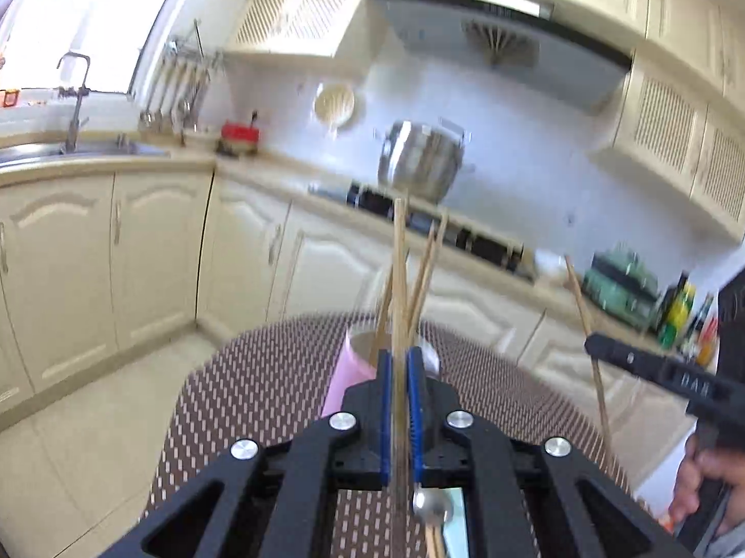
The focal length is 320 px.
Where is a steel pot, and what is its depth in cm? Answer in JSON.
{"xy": [424, 162], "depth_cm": 99.3}
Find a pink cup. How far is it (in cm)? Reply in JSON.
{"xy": [347, 372], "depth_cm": 23.0}
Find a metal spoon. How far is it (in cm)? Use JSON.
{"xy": [432, 505], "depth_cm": 21.6}
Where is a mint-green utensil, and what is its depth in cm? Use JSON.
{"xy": [458, 541], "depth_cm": 19.0}
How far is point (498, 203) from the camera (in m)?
1.285
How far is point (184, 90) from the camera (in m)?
1.104
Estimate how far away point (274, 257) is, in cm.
100.1
